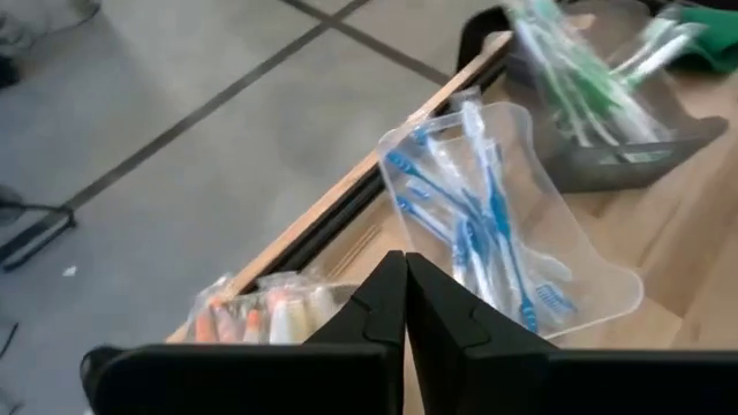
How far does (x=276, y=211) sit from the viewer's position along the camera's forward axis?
139.9cm

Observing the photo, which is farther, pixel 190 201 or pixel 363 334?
pixel 190 201

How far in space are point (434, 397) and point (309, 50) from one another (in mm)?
2024

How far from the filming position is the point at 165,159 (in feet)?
5.174

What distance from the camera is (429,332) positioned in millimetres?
77

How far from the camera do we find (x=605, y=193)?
369 millimetres

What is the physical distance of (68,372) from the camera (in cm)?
115.7

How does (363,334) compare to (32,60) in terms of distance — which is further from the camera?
(32,60)

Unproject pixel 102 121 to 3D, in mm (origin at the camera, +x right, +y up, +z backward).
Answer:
(-1263, 418, -1733)

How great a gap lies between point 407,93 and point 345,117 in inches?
11.80

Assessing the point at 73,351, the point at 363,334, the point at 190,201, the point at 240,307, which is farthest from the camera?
the point at 190,201

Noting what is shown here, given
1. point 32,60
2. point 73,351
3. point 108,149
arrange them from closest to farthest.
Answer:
point 73,351 < point 108,149 < point 32,60

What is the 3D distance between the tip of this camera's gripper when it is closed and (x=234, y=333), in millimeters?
165

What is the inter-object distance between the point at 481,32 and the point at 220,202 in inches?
48.05

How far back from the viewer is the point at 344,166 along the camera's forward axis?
58.23 inches

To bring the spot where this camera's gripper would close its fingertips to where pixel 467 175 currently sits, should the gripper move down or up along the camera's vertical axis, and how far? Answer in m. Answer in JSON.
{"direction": "up", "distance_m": 0.047}

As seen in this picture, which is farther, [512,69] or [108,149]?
[108,149]

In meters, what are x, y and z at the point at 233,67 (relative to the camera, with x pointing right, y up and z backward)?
(-0.690, 0.717, -1.860)

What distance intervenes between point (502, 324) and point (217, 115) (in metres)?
1.831

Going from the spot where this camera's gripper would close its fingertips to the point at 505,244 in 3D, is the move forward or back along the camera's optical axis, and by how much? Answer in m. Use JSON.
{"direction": "forward", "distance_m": 0.175}

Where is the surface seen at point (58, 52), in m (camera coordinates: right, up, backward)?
(-1.734, 0.876, -2.046)

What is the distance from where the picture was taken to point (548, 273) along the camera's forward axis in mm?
301

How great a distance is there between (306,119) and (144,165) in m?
0.707

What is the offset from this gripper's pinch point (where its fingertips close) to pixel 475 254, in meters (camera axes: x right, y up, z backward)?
(0.073, -0.016, -0.187)

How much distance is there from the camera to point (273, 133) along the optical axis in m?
1.603

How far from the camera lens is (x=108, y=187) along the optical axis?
4.997 feet

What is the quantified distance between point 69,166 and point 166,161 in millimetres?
445
